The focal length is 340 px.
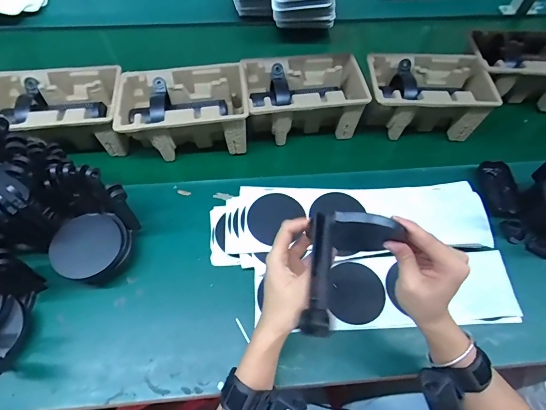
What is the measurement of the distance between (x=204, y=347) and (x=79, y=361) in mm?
174

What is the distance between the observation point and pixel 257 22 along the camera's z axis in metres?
0.904

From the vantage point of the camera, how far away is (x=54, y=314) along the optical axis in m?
0.499

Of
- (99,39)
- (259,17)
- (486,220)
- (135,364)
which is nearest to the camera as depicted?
(135,364)

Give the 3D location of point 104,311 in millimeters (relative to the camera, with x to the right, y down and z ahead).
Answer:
(-251, 158, 501)

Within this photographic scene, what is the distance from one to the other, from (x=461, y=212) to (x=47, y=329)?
0.667 m

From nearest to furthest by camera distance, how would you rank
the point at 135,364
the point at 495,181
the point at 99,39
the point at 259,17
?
the point at 135,364 → the point at 495,181 → the point at 259,17 → the point at 99,39

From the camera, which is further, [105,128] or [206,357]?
[105,128]

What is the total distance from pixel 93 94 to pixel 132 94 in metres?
0.071

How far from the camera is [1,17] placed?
873mm

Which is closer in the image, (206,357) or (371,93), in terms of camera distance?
(206,357)

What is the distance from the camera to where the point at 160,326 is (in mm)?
497

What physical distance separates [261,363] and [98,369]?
26.3cm

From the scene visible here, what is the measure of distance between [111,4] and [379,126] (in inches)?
42.60

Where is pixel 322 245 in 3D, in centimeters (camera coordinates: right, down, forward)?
(4.3, 3.6, 29.8)

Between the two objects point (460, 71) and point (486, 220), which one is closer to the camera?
point (486, 220)

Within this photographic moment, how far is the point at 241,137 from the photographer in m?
0.629

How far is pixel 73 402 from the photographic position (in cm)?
44.3

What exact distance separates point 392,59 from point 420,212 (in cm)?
31.6

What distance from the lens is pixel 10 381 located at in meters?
0.451

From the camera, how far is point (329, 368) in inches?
18.51

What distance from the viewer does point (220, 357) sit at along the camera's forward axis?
1.555ft

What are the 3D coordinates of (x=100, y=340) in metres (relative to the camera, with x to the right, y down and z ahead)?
(-0.248, 0.195, 0.484)
